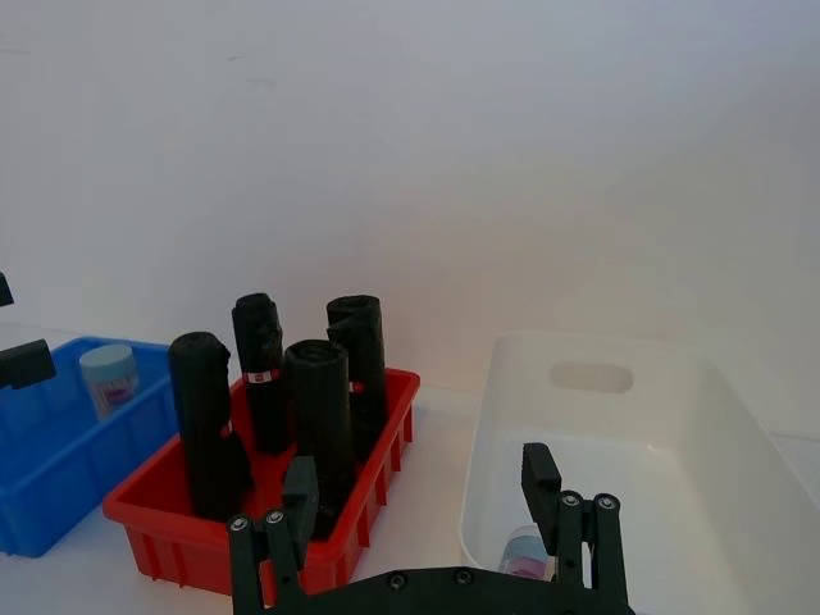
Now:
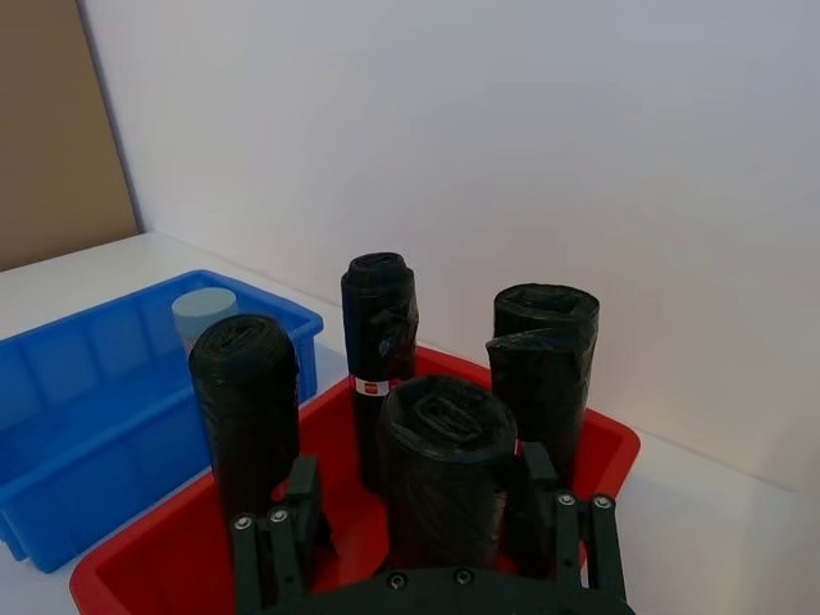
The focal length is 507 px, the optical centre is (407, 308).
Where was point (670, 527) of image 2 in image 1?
[448, 428]
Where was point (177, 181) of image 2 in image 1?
[19, 269]
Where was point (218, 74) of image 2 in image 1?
[69, 179]
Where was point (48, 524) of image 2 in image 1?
[39, 515]
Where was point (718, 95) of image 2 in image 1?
[423, 188]
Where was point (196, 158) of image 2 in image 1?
[44, 247]
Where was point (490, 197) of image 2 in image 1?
[310, 254]
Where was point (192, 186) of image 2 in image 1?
[39, 272]
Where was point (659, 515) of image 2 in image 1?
[441, 425]
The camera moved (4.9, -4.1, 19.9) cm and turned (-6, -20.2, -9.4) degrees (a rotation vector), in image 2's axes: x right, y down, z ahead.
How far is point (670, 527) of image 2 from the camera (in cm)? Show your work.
Match in image 1: (448, 428)
Lens distortion: small
With the camera's turn undone = (448, 428) rotated by (6, 20.2, 9.4) degrees = (620, 402)
Disparity in y = 402 - 527 = -125 px
Pixels from centre = 402 - 308 = 94 px
Depth = (focal length * move down - pixels from centre * move ahead) / disparity = (507 * (-4.1) - 94 * 19.9) / (-125) = (-2078.7 - 1870.6) / (-125) = -3949.3 / (-125) = 31.6 cm
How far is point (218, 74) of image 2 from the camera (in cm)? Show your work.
Match in image 1: (69, 179)
Lens distortion: small
With the camera's turn undone = (69, 179) rotated by (6, 20.2, 9.4) degrees = (303, 109)
Disparity in x = 303 - 218 = 85 px
Pixels from centre = 303 - 407 = -104 px
Depth = (focal length * move right - pixels from centre * move ahead) / disparity = (507 * 4.9 - (-104) * 19.9) / 85 = (2484.3 - (-2069.6)) / 85 = 4553.9 / 85 = 53.6 cm
